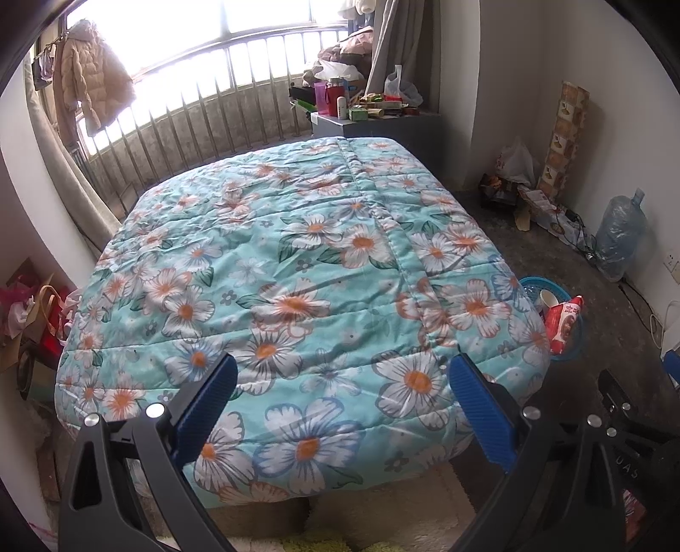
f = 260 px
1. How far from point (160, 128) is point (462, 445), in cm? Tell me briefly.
I get 251.3cm.
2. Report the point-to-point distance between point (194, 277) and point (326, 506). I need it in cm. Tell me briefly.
Roughly 27.6cm.
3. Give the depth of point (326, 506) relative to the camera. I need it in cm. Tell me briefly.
Close to 18.0cm.
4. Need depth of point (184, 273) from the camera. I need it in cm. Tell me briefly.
That's 26.4cm.
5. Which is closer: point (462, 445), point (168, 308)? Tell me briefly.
That would be point (462, 445).
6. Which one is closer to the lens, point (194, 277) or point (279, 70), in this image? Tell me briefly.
Point (194, 277) is closest.
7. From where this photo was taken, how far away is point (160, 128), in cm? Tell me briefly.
I'd say 148.2cm.
